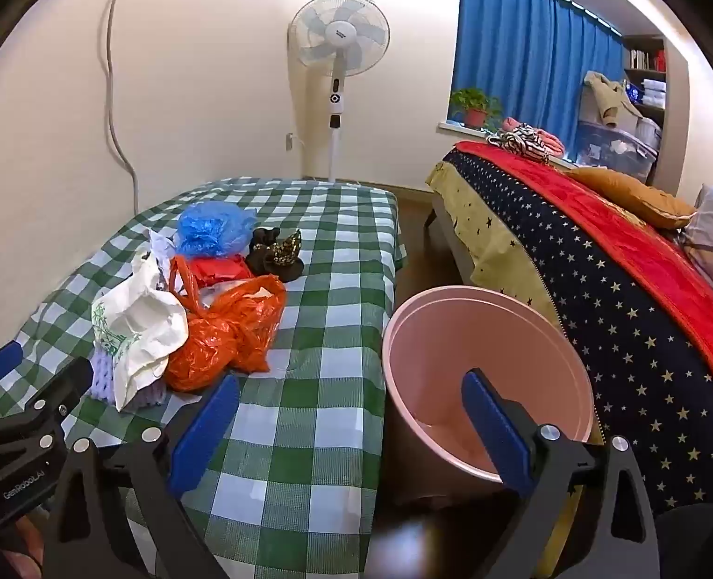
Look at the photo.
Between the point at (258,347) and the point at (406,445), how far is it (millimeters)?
around 140 mm
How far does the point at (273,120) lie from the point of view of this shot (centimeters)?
around 100 cm
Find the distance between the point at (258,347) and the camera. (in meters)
around 0.21 m
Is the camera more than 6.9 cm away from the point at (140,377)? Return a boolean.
true
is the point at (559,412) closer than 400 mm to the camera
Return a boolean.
true
